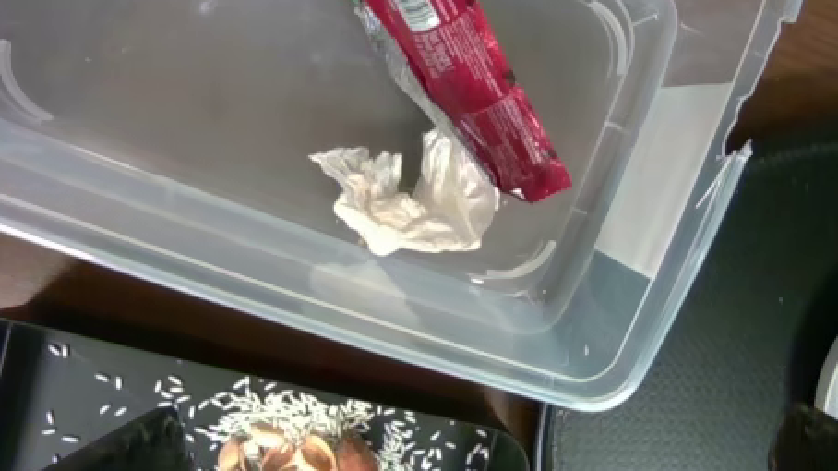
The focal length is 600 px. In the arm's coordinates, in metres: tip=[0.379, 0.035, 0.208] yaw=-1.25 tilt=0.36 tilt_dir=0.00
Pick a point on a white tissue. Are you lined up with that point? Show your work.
White tissue: at (432, 222)
Where the gripper would land: (435, 252)
Error right in the picture ≈ -0.001 m
Error up in the picture ≈ 0.014 m
Picture right, in the arm's axes = (cos(yaw), sin(yaw)) = (cos(-1.25), sin(-1.25)) = (0.315, -0.949)
Picture up, in the arm's axes = (-sin(yaw), cos(yaw)) = (0.949, 0.315)
Move = error right · picture right + error up · picture up = -0.001 · (0.315, -0.949) + 0.014 · (0.949, 0.315) = (0.013, 0.005) m
Target = tip + move = (0.379, 0.035) + (0.013, 0.005) = (0.392, 0.040) m
Length of the move = √(0.013² + 0.005²) = 0.014 m
Lined up (within 0.02 m)? 0.014 < 0.02, so yes
